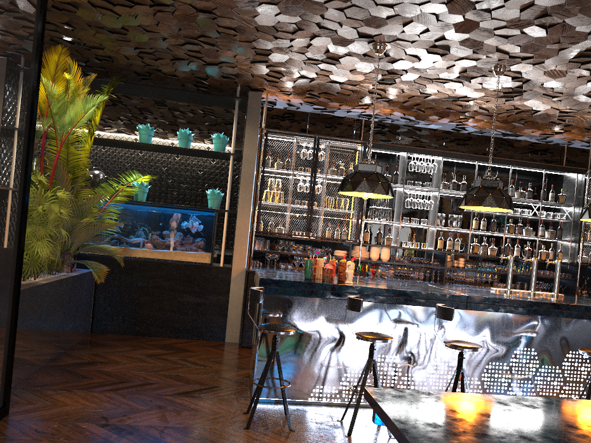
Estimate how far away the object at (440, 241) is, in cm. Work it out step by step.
Endpoints: (441, 232), (440, 250)
Physical span ≈ 27.8 cm
Apparent span = √((441 − 440)² + (250 − 232)²) = 18 px
Focal length ≈ 560 px
Depth = focal length × physical span / apparent span = 560 × 27.8 / 18 = 864.9 cm
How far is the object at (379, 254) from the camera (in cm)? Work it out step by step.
Endpoints: (369, 253), (390, 253)
Physical span ≈ 31.7 cm
Apparent span = 390 − 369 = 21 px
Depth = focal length × physical span / apparent span = 560 × 31.7 / 21 = 845.3 cm
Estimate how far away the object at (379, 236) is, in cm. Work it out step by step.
Endpoints: (380, 225), (377, 244)
Physical span ≈ 29.5 cm
Apparent span = √((380 − 377)² + (244 − 225)²) = 19 px
Depth = focal length × physical span / apparent span = 560 × 29.5 / 19 = 869.5 cm
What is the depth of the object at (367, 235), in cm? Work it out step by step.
Endpoints: (367, 224), (364, 243)
Physical span ≈ 28.6 cm
Apparent span = √((367 − 364)² + (243 − 224)²) = 19 px
Depth = focal length × physical span / apparent span = 560 × 28.6 / 19 = 842.9 cm
